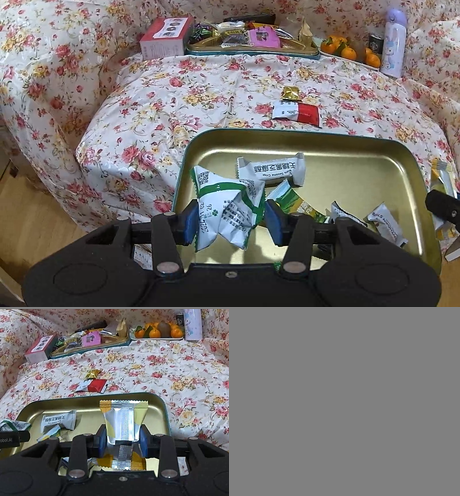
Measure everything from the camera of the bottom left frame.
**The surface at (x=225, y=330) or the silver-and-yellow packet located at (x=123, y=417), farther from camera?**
surface at (x=225, y=330)

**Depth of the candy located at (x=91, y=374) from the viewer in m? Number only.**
0.398

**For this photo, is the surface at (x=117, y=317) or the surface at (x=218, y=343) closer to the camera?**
surface at (x=218, y=343)

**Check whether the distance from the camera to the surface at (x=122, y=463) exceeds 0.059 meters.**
Yes

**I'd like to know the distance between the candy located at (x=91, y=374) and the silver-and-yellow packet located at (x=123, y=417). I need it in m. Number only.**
0.275

